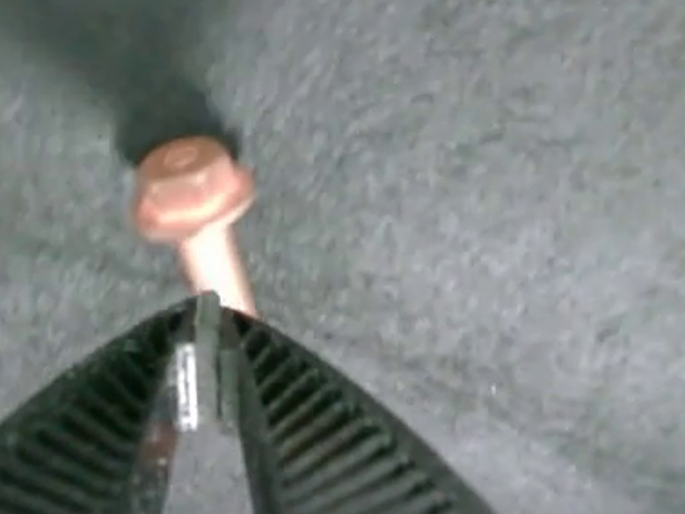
How far is the copper flange bolt near (188,188) from where the picture was taken in centimeters?
Roughly 12.8 cm.
How far is the spot at pixel (376,336) beyond the black table mat near (576,57) as seen from the camera in centimeters?
Roughly 2.9 cm.
How much is the distance from the black table mat near (576,57) to the copper flange bolt near (188,188) in centimeters?
Roughly 6.2 cm.
Quick one: depth of the spot at pixel (146,79) in centimeters?
Roughly 12.3 cm.
How far from the camera would you say the spot at pixel (144,139) is in centimeters?
Roughly 12.9 cm.
Looking at this photo, is the spot at pixel (179,13) farther from the camera than the spot at pixel (654,201)?
No.
How much distance separates the camera from the spot at pixel (92,81) in centimeters?
Roughly 12.3 cm.
